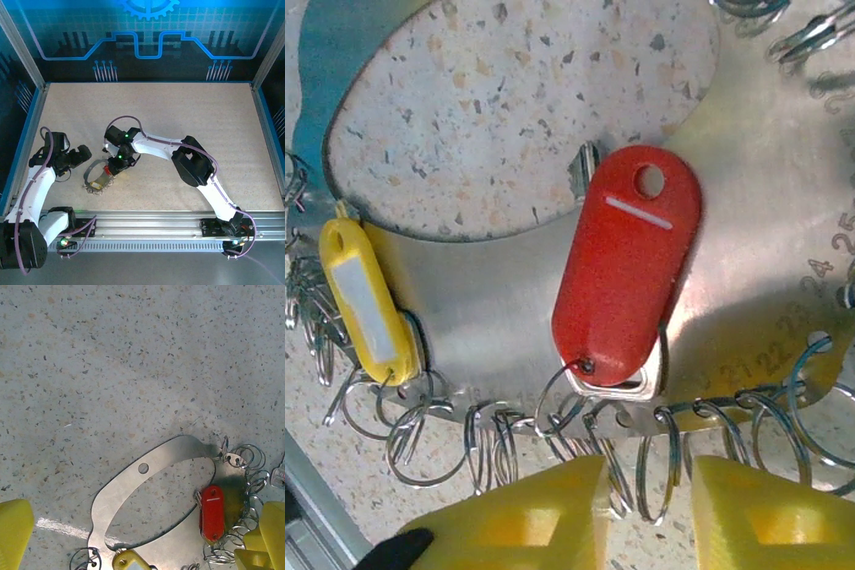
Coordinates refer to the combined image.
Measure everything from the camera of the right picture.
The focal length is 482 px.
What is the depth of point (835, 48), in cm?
7.2
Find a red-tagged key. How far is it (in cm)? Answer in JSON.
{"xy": [626, 273], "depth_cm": 9.2}
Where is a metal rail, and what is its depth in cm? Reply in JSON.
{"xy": [300, 487], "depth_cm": 20.6}
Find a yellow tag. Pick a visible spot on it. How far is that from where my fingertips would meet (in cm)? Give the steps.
Where the fingertips would meet: pixel (649, 477), depth ≈ 9.3 cm
Yellow tag: pixel (365, 300), depth ≈ 13.2 cm
Ahead = object depth - fingertip depth = 13.2 - 9.3 = 3.9 cm
Right of the fingertips ≈ -7.8 cm
Down from the fingertips ≈ -3.4 cm
Total distance = √(ahead² + right² + down²) = √(3.9² + (-7.8)² + (-3.4)²) = 9.4 cm
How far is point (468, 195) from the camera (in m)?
0.114
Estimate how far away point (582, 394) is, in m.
0.114
